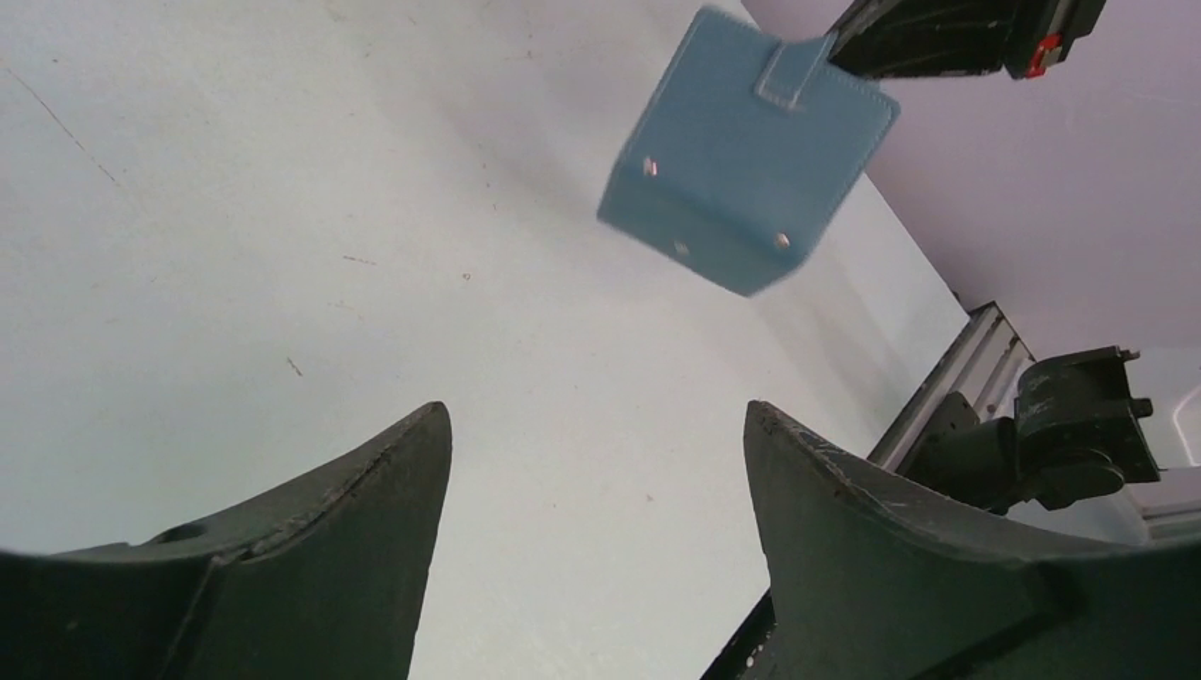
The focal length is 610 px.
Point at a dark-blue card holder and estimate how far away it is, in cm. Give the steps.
Position in the image: (756, 138)
Edge pixels: (685, 265), (810, 41)
Span in the image = sqrt((810 - 685)^2 + (265 - 41)^2) = 257 px
Physical span ≈ 12.0 cm
Depth = focal length * physical span / span in the image = 610 * 12.0 / 257 = 28.5 cm
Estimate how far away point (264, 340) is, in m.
0.272
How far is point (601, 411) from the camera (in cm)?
35.3
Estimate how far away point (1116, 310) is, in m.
0.641
